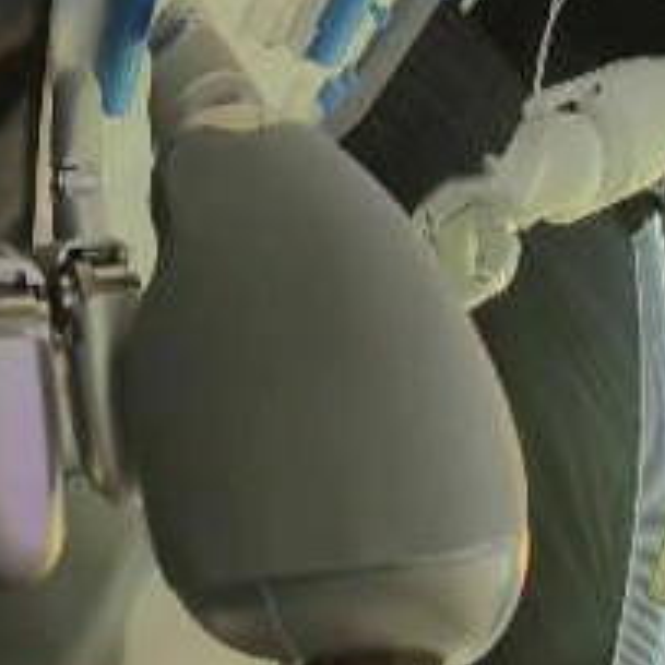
Q: does the camera sit more than 4 cm from the spot at (132, 14)
A: yes
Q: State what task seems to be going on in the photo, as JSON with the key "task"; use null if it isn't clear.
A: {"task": null}
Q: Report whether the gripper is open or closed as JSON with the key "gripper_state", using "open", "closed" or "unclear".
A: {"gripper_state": "unclear"}
Q: The spot at pixel (529, 152) or the spot at pixel (129, 34): which one is farther away from the camera?
A: the spot at pixel (529, 152)
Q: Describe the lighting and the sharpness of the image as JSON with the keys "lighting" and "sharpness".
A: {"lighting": "dim and uneven", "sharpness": "soft and blurry, with little fine detail"}
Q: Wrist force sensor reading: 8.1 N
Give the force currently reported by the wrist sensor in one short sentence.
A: The wrist force sensor reads 8.1 N.
